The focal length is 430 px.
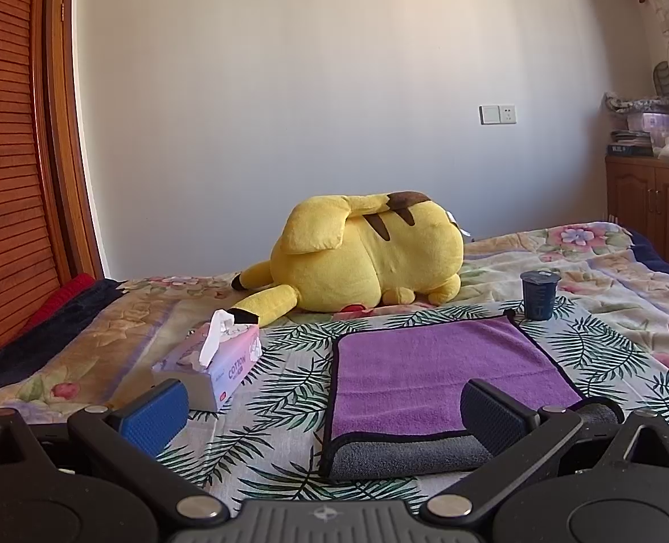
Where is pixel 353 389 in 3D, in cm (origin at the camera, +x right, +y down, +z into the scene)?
(2.2, 13.5, 47.5)

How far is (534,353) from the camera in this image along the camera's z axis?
1.621 ft

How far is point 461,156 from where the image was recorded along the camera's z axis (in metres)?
1.712

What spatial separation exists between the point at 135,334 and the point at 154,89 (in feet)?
4.532

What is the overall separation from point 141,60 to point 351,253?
1520 millimetres

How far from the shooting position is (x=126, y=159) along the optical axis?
5.616ft

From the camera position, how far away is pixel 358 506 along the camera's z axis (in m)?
0.059

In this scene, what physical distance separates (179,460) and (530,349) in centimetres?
43.8

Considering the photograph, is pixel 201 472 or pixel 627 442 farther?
pixel 201 472

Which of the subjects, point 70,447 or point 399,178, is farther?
point 399,178

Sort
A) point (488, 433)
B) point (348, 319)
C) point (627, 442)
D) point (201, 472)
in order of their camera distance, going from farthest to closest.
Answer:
point (348, 319)
point (201, 472)
point (488, 433)
point (627, 442)

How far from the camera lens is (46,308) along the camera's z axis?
740mm

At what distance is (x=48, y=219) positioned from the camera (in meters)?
0.798

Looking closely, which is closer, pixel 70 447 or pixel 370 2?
pixel 70 447

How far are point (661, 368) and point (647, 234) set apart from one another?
1.415 metres

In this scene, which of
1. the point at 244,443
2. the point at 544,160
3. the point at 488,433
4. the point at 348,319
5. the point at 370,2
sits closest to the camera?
the point at 488,433

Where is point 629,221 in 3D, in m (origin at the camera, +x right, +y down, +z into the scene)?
(1.329, -0.237, 1.566)

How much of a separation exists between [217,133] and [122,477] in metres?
1.801

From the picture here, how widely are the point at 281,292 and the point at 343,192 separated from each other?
1081 millimetres

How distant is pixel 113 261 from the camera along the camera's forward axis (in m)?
1.844

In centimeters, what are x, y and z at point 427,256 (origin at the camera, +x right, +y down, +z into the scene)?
(17.5, -2.9, 78.2)

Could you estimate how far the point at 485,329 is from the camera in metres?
0.581

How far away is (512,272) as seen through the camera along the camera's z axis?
89.7cm
